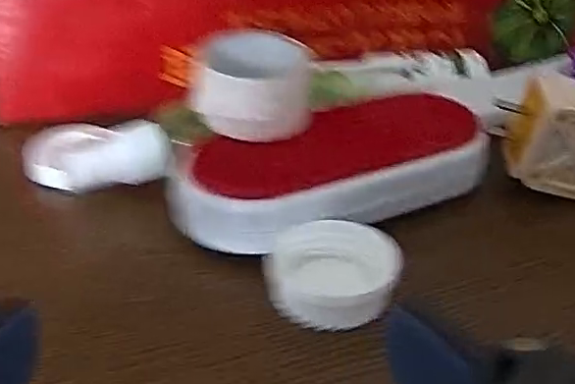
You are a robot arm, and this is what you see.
Dragging a cursor across the photo from the left edge to the right edge, which would it pass first, the beige wooden cube at pixel (569, 137) or the white tape roll? the white tape roll
To slide the beige wooden cube at pixel (569, 137) horizontally in the image until it touches the white round cap at pixel (333, 269), which way does the beige wooden cube at pixel (569, 137) move, left or right? left
